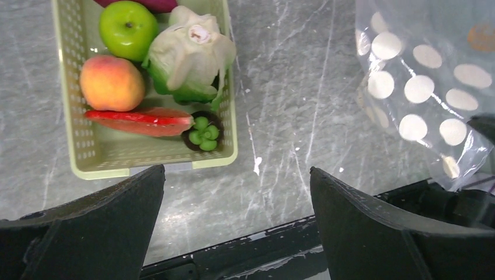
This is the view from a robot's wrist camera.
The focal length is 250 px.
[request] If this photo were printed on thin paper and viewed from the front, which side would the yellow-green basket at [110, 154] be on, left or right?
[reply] left
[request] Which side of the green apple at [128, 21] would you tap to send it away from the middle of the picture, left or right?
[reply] right
